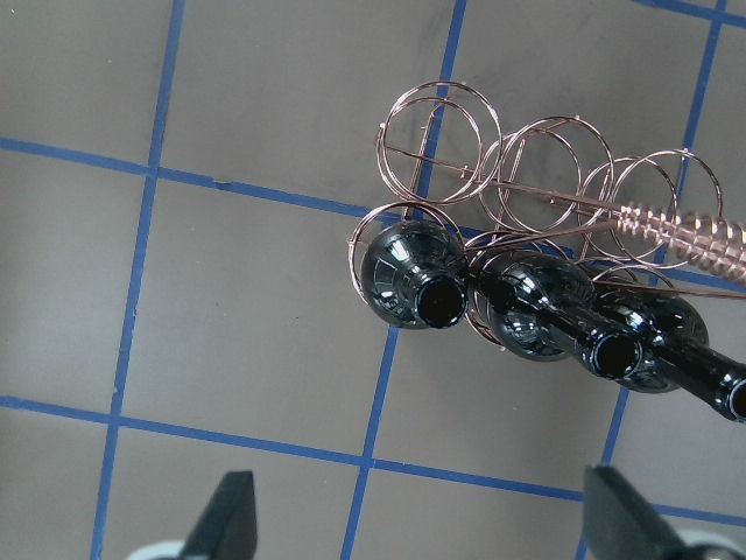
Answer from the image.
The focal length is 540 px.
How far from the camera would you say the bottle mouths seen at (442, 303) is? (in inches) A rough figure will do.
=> 10 inches.
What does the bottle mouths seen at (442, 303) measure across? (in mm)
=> 24 millimetres.
